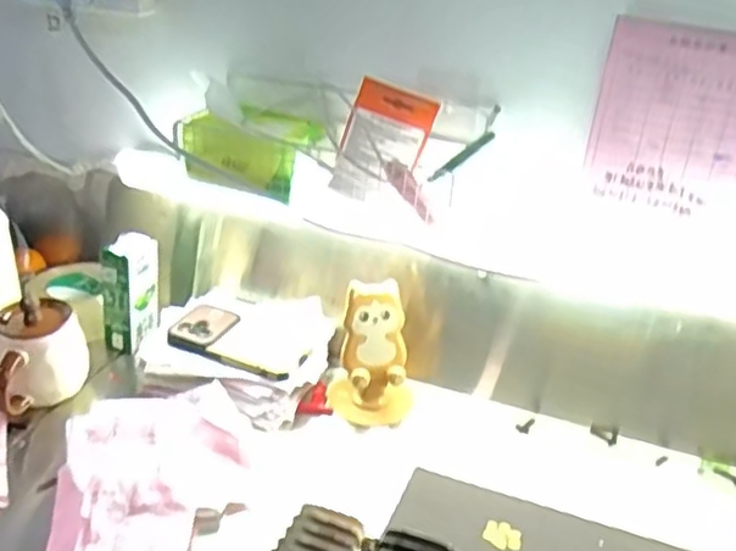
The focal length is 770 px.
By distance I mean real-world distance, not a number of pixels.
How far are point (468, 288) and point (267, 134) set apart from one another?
27.1 cm

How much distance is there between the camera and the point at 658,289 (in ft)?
2.476

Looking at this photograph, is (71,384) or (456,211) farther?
(71,384)

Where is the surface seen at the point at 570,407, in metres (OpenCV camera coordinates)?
(0.222, 0.145, 0.839)

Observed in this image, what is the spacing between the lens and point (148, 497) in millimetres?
687

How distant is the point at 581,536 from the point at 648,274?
0.258 meters

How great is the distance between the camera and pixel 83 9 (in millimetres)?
831

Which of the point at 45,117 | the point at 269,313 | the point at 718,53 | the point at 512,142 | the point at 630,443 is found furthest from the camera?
the point at 45,117

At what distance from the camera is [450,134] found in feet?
2.522

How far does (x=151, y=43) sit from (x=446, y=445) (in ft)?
1.801

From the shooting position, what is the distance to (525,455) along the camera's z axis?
2.666 ft

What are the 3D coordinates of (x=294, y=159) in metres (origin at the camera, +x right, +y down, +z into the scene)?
(-0.073, -0.115, 0.756)

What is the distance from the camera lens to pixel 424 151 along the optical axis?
77.4cm

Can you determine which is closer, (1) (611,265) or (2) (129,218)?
(1) (611,265)

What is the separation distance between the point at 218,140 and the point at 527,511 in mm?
471

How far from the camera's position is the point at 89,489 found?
2.225 feet

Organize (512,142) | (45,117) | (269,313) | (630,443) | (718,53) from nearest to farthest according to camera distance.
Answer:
1. (718,53)
2. (512,142)
3. (630,443)
4. (269,313)
5. (45,117)

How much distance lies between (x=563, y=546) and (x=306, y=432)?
289 millimetres

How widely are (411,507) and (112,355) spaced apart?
42.6 cm

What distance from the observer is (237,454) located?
74.1cm

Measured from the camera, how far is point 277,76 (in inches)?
33.52

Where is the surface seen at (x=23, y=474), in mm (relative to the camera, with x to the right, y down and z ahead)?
(-372, 215, 828)

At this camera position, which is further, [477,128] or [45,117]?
[45,117]
